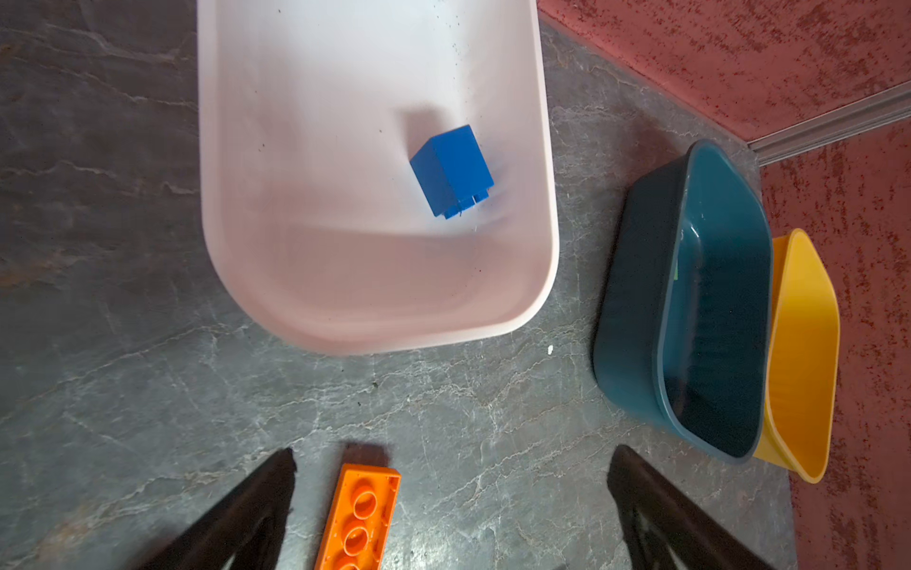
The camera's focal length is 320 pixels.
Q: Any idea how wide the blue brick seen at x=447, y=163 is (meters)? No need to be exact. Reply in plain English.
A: In reality, the blue brick seen at x=447, y=163 is 0.04 m wide.
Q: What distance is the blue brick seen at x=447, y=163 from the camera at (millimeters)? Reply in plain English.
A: The distance between the lens and the blue brick seen at x=447, y=163 is 190 mm.
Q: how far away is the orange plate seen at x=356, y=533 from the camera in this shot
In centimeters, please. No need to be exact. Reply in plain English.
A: The z-distance from the camera to the orange plate seen at x=356, y=533 is 17 cm.
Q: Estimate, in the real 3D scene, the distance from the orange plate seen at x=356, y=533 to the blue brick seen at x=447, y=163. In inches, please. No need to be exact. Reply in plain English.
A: The segment joining the orange plate seen at x=356, y=533 and the blue brick seen at x=447, y=163 has a length of 8 in.
